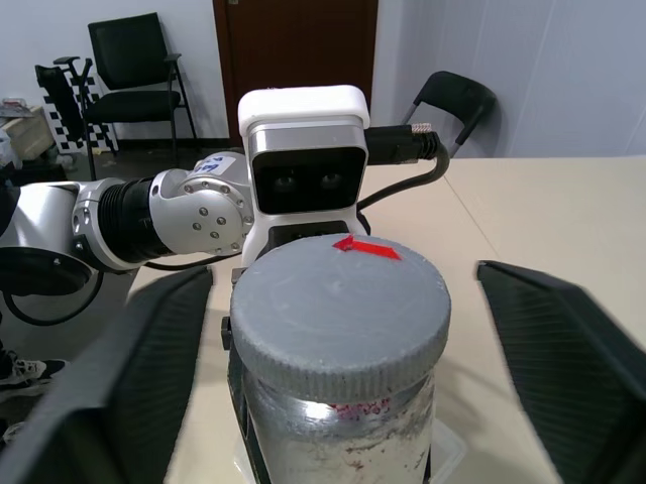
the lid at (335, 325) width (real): 4.5 centimeters
